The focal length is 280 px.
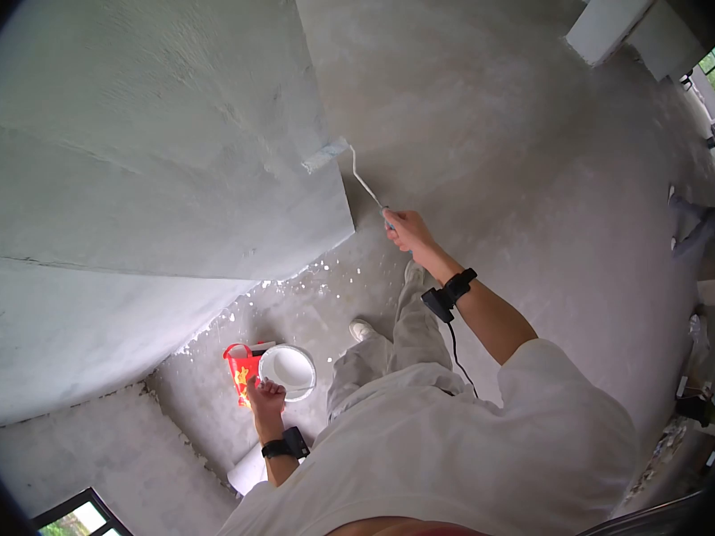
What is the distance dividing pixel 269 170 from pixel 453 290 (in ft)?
1.36

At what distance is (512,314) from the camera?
40.8cm

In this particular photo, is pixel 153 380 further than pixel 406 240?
Yes

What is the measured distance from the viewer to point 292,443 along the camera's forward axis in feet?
1.54

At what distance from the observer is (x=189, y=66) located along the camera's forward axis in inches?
7.59

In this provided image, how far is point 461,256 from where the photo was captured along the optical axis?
5.108 feet

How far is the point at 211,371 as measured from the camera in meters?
1.53

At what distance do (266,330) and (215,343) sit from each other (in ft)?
1.21

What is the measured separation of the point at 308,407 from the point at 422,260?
4.573 feet

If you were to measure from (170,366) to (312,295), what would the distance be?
119.1 cm

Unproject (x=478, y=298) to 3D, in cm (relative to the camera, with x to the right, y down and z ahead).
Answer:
(20.3, 5.3, 42.9)

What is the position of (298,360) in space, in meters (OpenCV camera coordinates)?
(-0.172, 0.274, 0.766)

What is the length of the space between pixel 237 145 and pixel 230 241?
1.104ft

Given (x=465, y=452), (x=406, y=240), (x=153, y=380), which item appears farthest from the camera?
(x=153, y=380)

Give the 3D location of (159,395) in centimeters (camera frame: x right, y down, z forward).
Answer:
(-146.9, 97.7, 149.0)

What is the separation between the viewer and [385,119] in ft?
5.72

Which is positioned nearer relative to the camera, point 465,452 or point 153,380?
point 465,452

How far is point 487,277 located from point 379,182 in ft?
2.93

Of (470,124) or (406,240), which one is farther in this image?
(470,124)

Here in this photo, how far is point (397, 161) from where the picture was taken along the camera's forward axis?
167.0cm

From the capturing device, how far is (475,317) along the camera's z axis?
1.412ft

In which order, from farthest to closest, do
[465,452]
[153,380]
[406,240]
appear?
1. [153,380]
2. [406,240]
3. [465,452]

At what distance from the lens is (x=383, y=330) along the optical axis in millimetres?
1527
